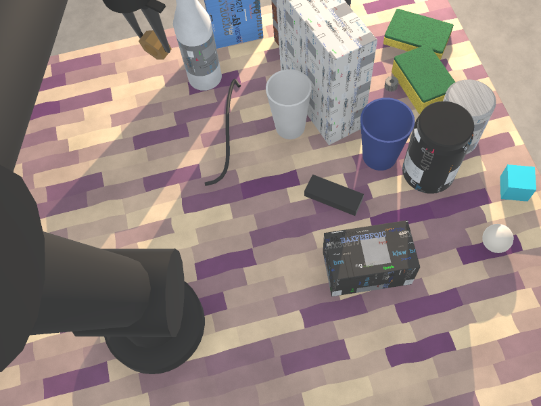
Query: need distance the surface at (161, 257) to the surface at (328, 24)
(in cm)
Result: About 39.4cm
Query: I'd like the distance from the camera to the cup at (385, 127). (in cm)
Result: About 94.7cm
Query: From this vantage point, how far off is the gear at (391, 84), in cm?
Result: About 101.4cm
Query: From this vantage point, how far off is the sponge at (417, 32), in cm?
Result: About 104.8cm
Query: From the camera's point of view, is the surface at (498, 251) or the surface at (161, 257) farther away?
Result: The surface at (498, 251)
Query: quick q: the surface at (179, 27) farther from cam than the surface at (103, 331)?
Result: Yes
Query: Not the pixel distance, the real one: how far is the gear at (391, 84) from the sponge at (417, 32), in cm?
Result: About 11.7cm
